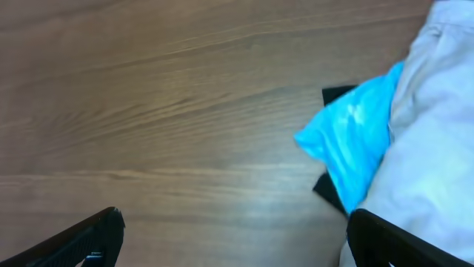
Operator: Tell me whether the light blue T-shirt @ (x=355, y=141) sits left of the fingers. Yes or no?
Robot: no
Operator: Distance from the end of the fingers to the black cloth @ (x=337, y=95), please.
Robot: The black cloth @ (x=337, y=95) is 30.7 centimetres away.
Operator: How far in the gripper's pointing direction does the light blue T-shirt @ (x=355, y=141) lie beyond the fingertips?
Robot: Roughly 21.0 centimetres ahead of the tips.
